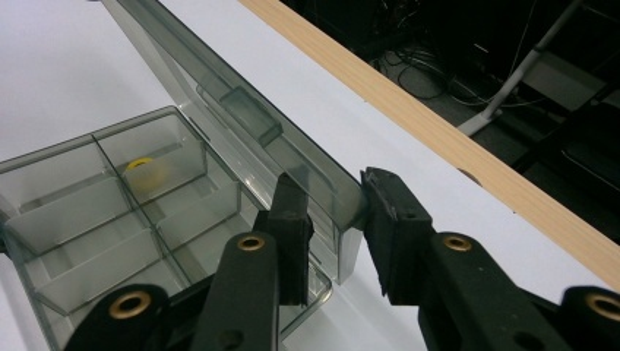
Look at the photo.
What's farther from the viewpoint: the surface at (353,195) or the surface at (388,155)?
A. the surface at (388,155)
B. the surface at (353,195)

A

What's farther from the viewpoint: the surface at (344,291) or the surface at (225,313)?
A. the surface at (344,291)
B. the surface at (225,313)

A

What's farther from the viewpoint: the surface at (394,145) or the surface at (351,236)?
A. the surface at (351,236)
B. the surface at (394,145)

B

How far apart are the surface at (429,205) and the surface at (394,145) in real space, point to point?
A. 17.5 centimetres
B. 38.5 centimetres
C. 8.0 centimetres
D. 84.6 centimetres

C

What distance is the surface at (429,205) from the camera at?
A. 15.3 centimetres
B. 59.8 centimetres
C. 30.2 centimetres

C

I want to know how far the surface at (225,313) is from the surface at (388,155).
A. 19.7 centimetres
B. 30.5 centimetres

B

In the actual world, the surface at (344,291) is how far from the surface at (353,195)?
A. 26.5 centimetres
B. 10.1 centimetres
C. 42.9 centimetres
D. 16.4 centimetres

D

